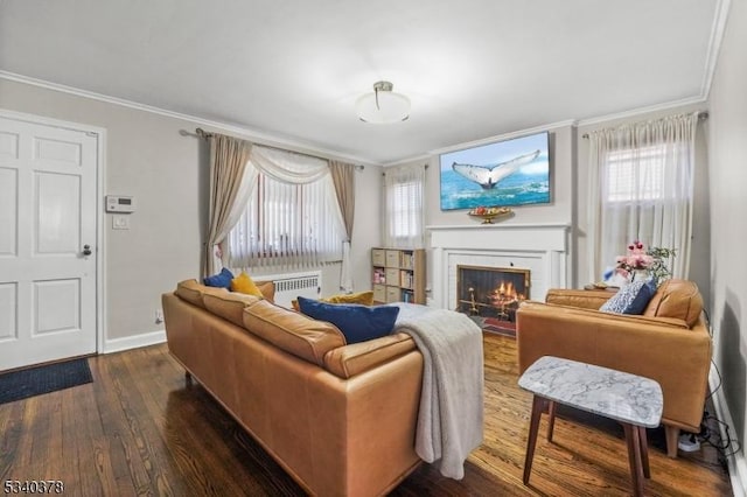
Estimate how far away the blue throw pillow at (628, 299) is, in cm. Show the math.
Endpoints: (599, 309), (656, 280)
Real size ≈ 39.1 cm
Size in pixels = √((656 - 599)² + (309 - 280)²) = 64 px
Focal length ≈ 330 px
Distance = focal length · real size / size in pixels = 330 · 39.1 / 64 = 201.6 cm
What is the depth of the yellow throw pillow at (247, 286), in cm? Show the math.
Endpoints: (231, 286), (262, 294)
Real size ≈ 26.7 cm
Size in pixels = √((262 - 231)² + (294 - 286)²) = 32 px
Distance = focal length · real size / size in pixels = 330 · 26.7 / 32 = 275.3 cm
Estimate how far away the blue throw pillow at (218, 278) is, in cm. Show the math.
Endpoints: (203, 278), (233, 278)
Real size ≈ 24.7 cm
Size in pixels = 233 - 203 = 30 px
Distance = focal length · real size / size in pixels = 330 · 24.7 / 30 = 271.7 cm
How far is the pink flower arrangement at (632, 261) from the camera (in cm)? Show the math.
Endpoints: (616, 260), (653, 260)
Real size ≈ 29.8 cm
Size in pixels = 653 - 616 = 37 px
Distance = focal length · real size / size in pixels = 330 · 29.8 / 37 = 265.8 cm
